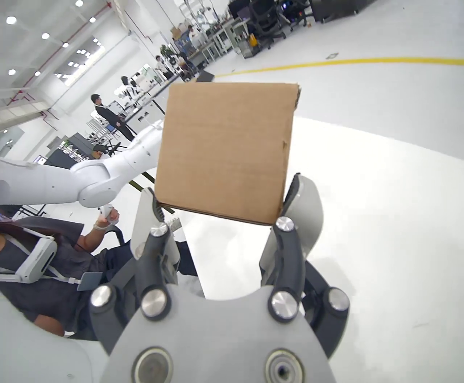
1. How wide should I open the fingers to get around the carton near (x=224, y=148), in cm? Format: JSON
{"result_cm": 7.7}
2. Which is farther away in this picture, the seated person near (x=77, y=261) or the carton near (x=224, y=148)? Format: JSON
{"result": "seated person"}
